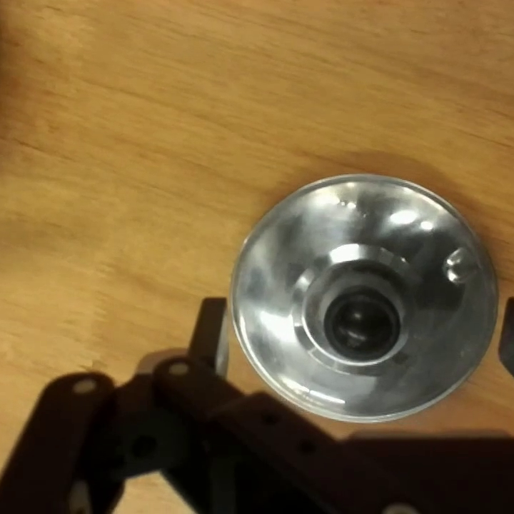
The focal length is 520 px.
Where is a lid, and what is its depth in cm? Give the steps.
Position in the image: (364, 293)
Edges: (256, 369), (469, 228)
Apparent size = √((469 − 256)² + (369 − 228)²) = 255 px
Real size ≈ 9.5 cm
Depth = focal length × real size ÷ apparent size = 520 × 9.5 ÷ 255 = 19.4 cm
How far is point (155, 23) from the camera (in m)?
0.18
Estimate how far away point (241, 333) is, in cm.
20.4
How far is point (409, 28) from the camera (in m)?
0.17
